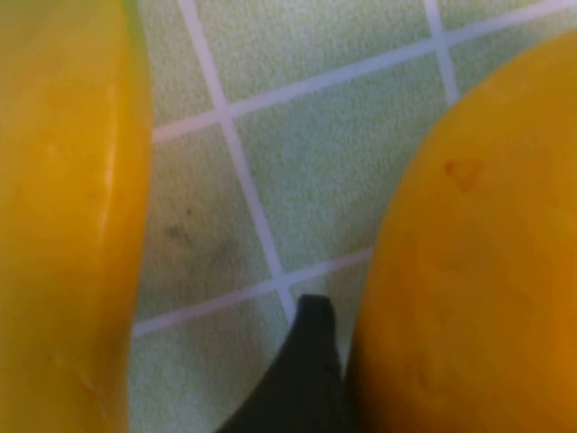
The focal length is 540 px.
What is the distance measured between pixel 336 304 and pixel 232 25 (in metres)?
0.065

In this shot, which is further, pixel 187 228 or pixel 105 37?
pixel 187 228

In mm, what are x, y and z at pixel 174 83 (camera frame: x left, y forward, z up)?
(23, 116, 30)

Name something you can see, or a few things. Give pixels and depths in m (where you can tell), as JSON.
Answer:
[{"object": "banana", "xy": [63, 217], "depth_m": 0.086}, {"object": "mango", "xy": [469, 253]}]

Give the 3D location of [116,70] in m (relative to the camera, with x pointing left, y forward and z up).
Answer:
(0.026, 0.086, 0.024)

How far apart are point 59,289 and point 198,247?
0.038 meters

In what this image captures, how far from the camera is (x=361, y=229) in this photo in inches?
4.78

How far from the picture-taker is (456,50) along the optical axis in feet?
0.382

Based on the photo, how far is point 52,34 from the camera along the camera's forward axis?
3.32 inches

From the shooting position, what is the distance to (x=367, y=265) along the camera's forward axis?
4.88 inches

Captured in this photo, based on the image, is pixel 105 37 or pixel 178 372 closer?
pixel 105 37

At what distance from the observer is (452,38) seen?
4.58 inches

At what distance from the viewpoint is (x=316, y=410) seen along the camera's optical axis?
0.228ft

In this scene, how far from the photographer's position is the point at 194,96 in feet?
0.378

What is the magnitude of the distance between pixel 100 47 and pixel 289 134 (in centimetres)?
4.4

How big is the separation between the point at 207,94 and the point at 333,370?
6.5 centimetres

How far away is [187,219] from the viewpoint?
12.0 cm

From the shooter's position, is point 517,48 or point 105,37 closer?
point 105,37
